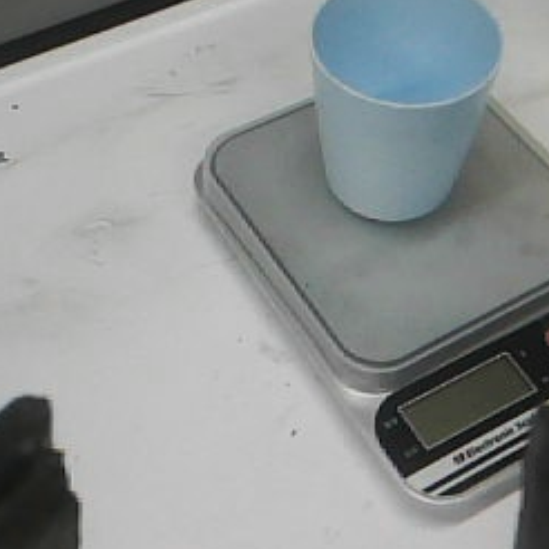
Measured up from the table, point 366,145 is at 3.7 in.
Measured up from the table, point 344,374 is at 1.1 in.
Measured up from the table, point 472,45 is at 4.3 in.
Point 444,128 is 4.1 in above the table.
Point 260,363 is 0.0 in above the table.
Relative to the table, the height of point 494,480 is 0.7 in.
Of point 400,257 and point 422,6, point 422,6 is higher.
